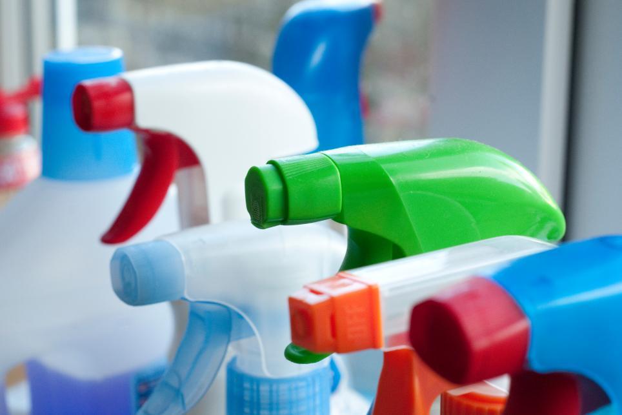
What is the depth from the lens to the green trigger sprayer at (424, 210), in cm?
62.8
